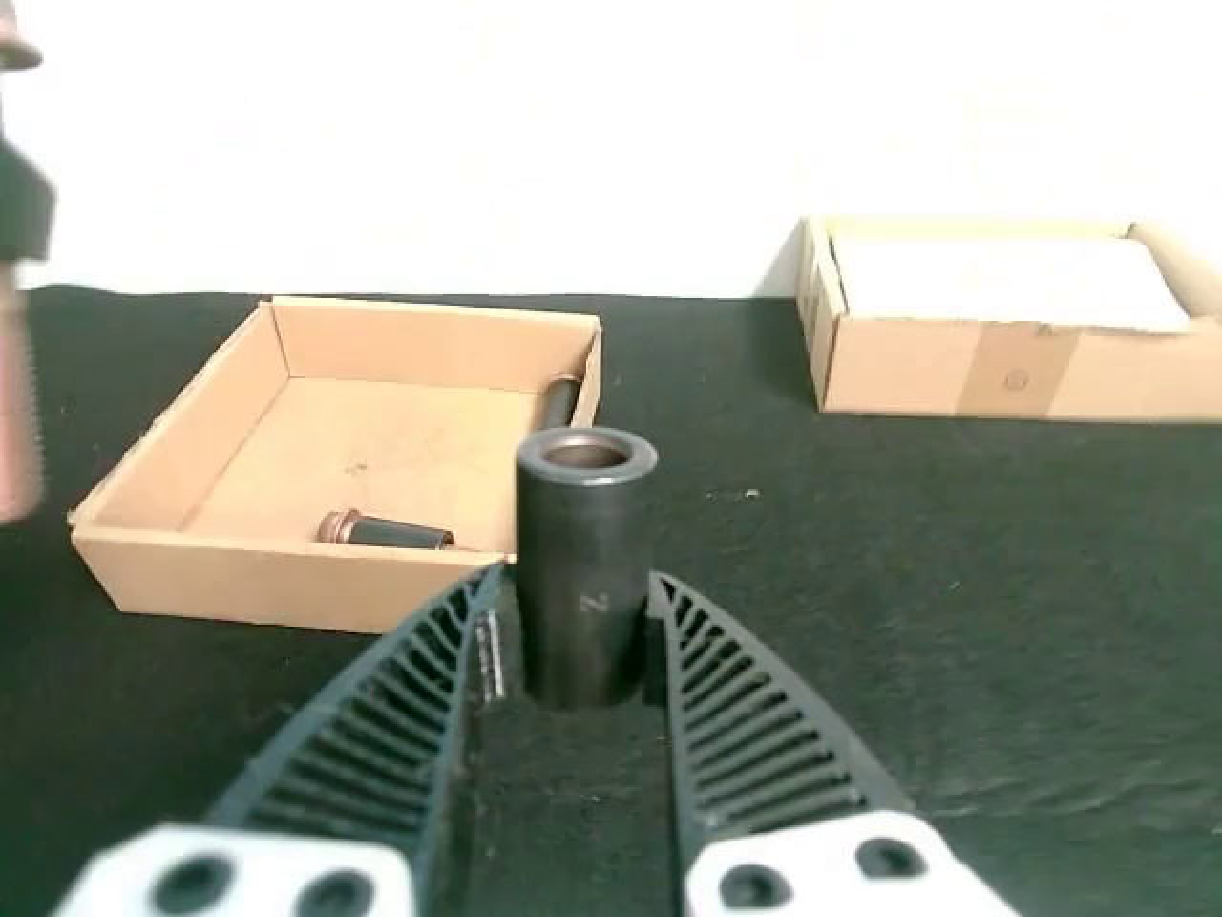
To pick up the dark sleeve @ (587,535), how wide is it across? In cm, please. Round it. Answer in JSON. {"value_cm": 2}
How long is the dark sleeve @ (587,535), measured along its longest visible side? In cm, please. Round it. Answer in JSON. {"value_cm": 4}
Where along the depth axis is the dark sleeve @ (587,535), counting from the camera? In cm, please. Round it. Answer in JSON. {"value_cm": 11}
